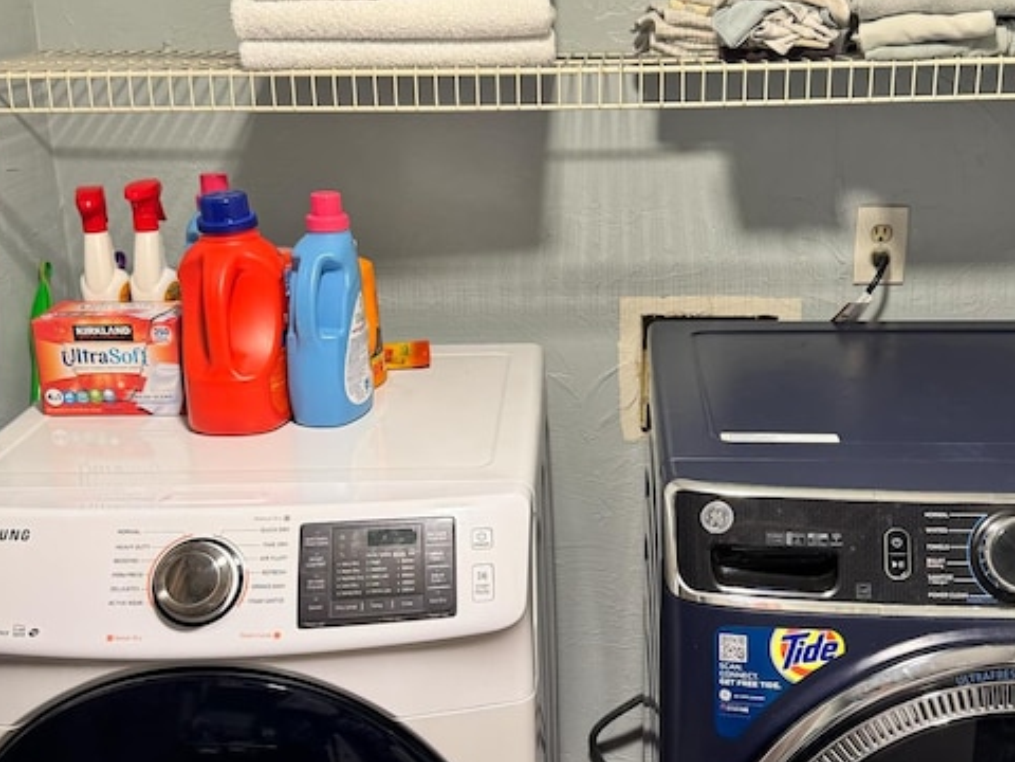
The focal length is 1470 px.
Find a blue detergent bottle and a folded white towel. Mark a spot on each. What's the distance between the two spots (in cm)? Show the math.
Blue detergent bottle: pixel (326, 320), depth ≈ 171.3 cm
Folded white towel: pixel (398, 13), depth ≈ 174.3 cm
Gap across the image ≈ 37.4 cm
Depth gap = 174.3 - 171.3 = 3.0 cm
Total distance = sqrt(gap across the image^2 + depth gap^2) = sqrt(37.4^2 + 3.0^2) = 37.5 cm
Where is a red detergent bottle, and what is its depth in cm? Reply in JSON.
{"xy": [233, 322], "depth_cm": 170.9}
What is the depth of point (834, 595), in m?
1.492
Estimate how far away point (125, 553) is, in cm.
150.3
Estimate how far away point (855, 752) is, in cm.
150.1
